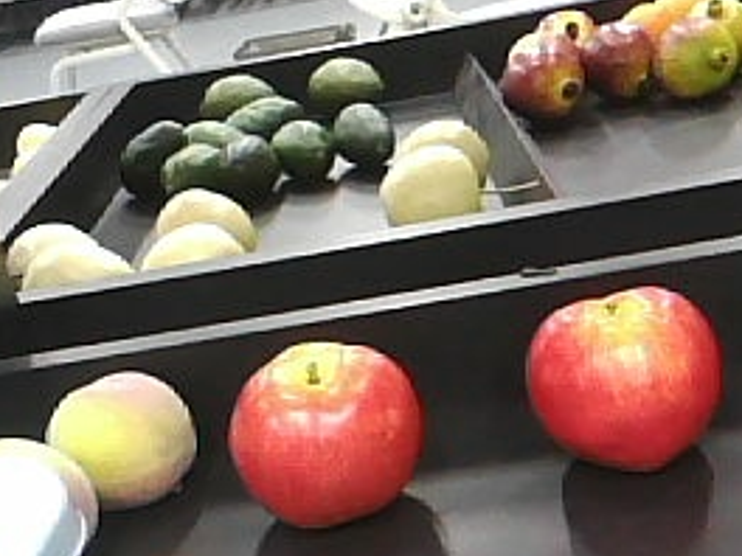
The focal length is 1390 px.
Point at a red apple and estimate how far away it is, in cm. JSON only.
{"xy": [327, 422], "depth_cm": 67.4}
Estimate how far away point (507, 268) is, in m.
0.896
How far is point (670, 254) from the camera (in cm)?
78.6
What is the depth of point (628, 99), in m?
1.392
